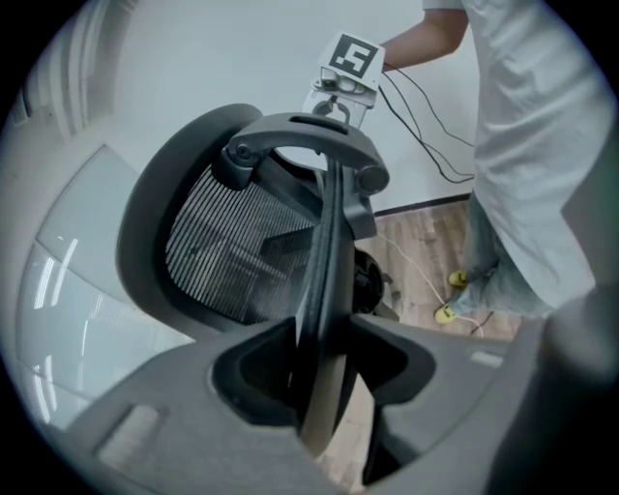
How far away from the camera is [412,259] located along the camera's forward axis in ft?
2.99

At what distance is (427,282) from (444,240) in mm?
341

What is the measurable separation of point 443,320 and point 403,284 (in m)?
0.33

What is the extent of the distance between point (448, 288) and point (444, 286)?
2.7 centimetres

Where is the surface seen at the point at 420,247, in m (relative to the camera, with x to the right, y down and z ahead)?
(0.754, 0.003, 0.919)

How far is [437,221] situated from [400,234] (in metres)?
0.31

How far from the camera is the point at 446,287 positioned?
2.327ft

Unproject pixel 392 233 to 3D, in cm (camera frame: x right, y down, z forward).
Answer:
(61.4, -10.5, 108.4)

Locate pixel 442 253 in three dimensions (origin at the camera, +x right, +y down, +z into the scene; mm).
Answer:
(864, 49, 808)

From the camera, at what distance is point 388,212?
1164 mm

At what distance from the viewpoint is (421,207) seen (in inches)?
40.78

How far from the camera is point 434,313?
0.68m

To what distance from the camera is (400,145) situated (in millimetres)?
730

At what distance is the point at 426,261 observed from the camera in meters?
0.85

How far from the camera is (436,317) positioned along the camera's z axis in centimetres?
64.6

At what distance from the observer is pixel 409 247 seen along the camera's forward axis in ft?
3.15
